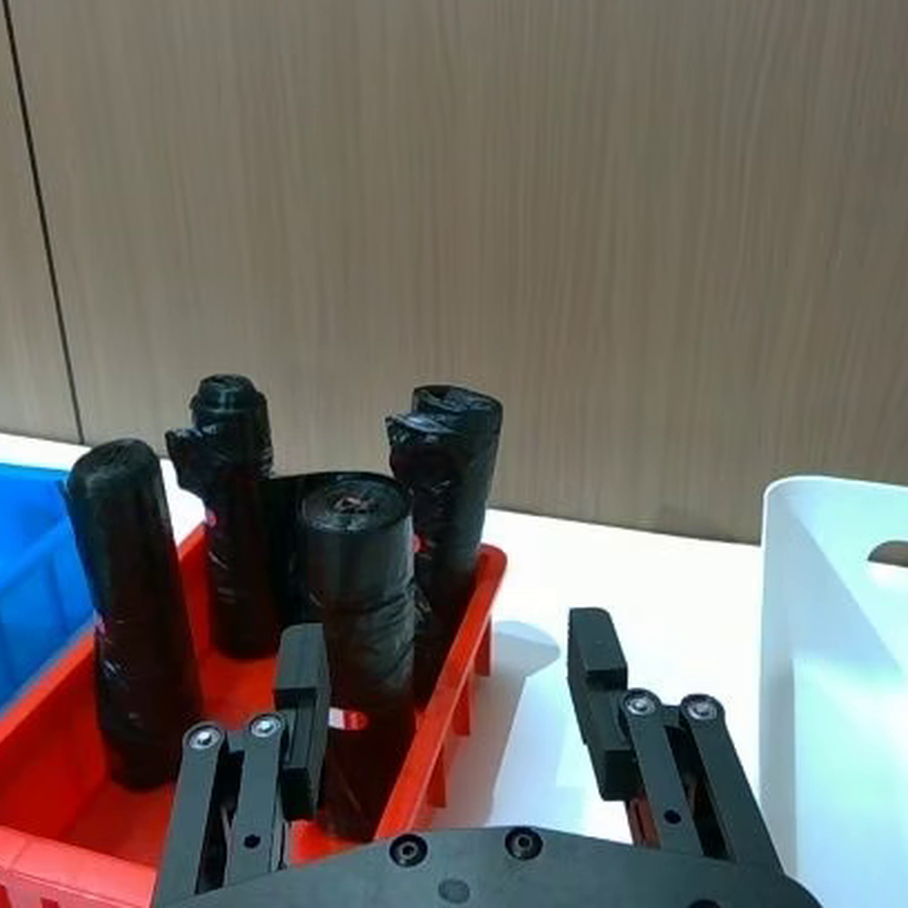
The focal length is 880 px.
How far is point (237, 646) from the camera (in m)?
0.485
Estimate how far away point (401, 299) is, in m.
0.624
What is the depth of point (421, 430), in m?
0.422
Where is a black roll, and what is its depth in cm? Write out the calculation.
Pixel: (147, 679)
Endpoints: (97, 619), (183, 607)
Apparent span = sqrt((183 - 97)^2 + (619 - 607)^2) = 87 px
True span ≈ 3.6 cm
Depth = focal length * true span / apparent span = 880 * 3.6 / 87 = 36.4 cm
